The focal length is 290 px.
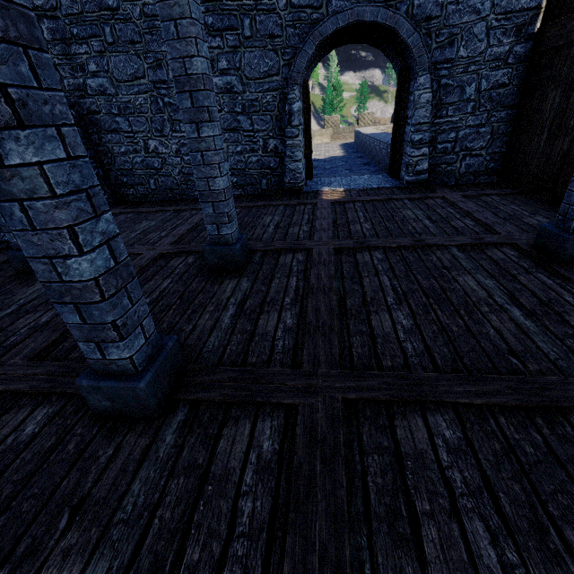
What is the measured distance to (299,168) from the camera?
7.97 m

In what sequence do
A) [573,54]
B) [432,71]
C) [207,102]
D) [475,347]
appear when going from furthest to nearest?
[432,71], [573,54], [207,102], [475,347]

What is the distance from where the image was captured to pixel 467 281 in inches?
138

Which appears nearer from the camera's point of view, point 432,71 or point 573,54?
point 573,54

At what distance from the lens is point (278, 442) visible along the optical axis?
1.92m

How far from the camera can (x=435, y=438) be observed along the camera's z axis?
6.11 ft

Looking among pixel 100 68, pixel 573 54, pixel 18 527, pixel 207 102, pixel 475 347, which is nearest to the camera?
pixel 18 527

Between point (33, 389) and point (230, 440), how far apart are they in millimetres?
1867

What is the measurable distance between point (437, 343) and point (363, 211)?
4.39 m

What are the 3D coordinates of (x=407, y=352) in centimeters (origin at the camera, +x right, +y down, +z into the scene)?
(107, 58, 255)

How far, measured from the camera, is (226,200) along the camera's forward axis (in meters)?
3.83

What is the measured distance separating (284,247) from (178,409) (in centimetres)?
318

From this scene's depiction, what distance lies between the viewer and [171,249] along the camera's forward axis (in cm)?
513

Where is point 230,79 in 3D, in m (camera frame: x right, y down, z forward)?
(-1.43, -5.30, 7.32)

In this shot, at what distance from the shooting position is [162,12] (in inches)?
115

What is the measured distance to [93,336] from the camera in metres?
1.86

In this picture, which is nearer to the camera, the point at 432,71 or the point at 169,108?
the point at 432,71

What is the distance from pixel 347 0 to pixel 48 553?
9480mm

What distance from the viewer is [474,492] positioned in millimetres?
1582

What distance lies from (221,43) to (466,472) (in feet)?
30.1

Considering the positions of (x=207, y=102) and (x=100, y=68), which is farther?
(x=100, y=68)

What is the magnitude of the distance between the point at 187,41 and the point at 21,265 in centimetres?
427

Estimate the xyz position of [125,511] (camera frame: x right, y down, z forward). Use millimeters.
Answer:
(-922, 1280, 1635)
